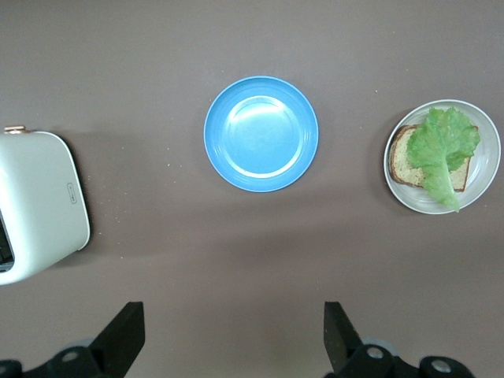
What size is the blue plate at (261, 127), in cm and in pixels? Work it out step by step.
Physical size ≈ 20.0 cm
Opposite edges: (261, 76), (261, 191)
Size in pixels = 191 - 76 = 115 px
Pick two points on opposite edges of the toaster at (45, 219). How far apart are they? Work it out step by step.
Physical size ≈ 23.8 cm
Opposite edges: (45, 131), (45, 268)
Size in pixels = 268 - 131 = 137 px
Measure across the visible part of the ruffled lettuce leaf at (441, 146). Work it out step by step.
Physical size ≈ 14.8 cm
Opposite edges: (428, 193), (453, 108)
Size in pixels = sqrt((453 - 428)^2 + (193 - 108)^2) = 89 px
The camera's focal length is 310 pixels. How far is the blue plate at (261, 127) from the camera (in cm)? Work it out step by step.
Distance = focal length * physical size / size in pixels = 310 * 20.0 / 115 = 53.9 cm
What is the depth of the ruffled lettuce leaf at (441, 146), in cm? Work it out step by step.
Distance = focal length * physical size / size in pixels = 310 * 14.8 / 89 = 51.6 cm
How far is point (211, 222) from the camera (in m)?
0.590
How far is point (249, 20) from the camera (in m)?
0.519
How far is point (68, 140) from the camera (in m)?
0.569
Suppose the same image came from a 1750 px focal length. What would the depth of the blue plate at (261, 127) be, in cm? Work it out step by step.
Distance = focal length * physical size / size in pixels = 1750 * 20.0 / 115 = 304.3 cm
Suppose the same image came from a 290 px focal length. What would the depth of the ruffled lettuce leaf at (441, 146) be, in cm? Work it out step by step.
Distance = focal length * physical size / size in pixels = 290 * 14.8 / 89 = 48.2 cm
